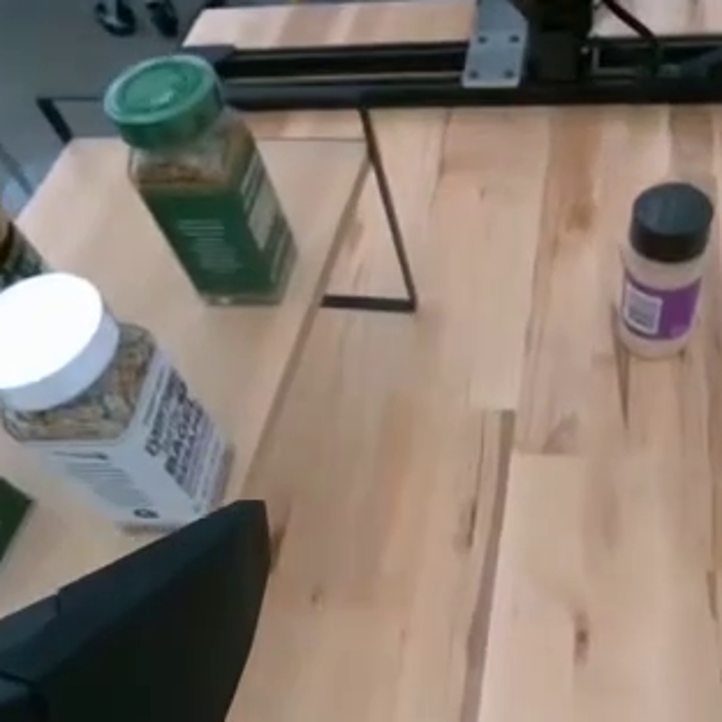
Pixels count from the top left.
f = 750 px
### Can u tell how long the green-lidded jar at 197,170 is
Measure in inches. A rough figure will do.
Around 4 inches long.

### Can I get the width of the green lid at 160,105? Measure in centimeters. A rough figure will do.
About 4 centimeters.

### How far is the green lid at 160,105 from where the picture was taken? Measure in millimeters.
Around 284 millimeters.

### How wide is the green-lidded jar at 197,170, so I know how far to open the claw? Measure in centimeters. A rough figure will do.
Roughly 5 centimeters.

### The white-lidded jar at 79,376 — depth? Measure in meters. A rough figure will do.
0.22 meters from the camera.

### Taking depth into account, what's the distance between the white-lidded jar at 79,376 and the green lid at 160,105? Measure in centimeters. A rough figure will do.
12 centimeters or so.

